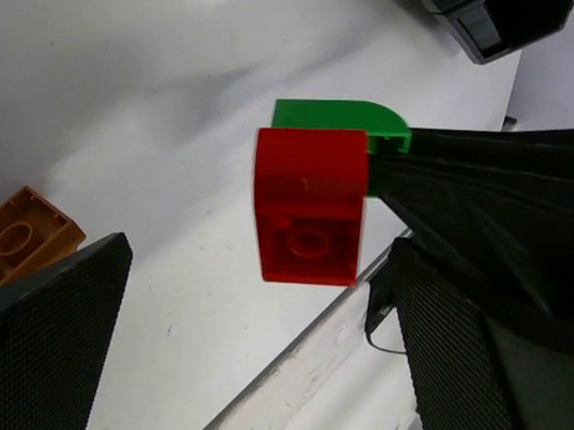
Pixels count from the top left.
Input: How much more forward travel do the fingers need to be level with the red lego at (312, 173)? Measure in centimeters. Digits only.
Output: 0.8
Input: Which way is the red lego at (312, 173) from the gripper, left or right?
Output: right
